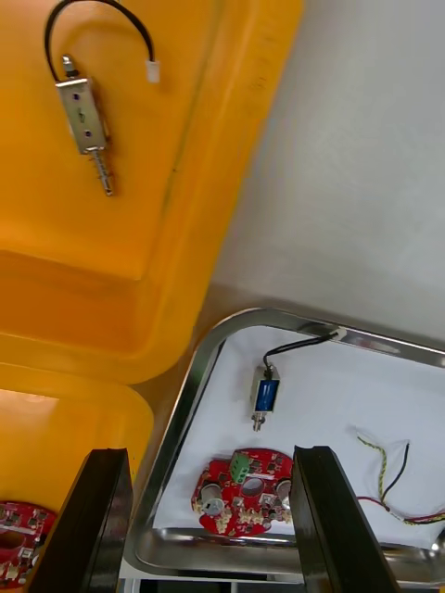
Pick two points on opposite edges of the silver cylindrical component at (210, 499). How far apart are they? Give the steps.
Physical span ≈ 1.6 cm
Edges: (201, 501), (221, 498)
Span in the image = √((221 - 201)² + (501 - 498)²) = 20 px
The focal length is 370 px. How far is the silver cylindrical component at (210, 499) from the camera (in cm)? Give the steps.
Distance from the camera = focal length × physical span / span in the image = 370 × 1.6 / 20 = 29.6 cm
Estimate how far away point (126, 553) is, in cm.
28.0
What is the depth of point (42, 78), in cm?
16.3
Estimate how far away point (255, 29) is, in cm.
10.9
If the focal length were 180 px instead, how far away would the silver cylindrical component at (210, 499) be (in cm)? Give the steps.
Distance from the camera = focal length × physical span / span in the image = 180 × 1.6 / 20 = 14.4 cm
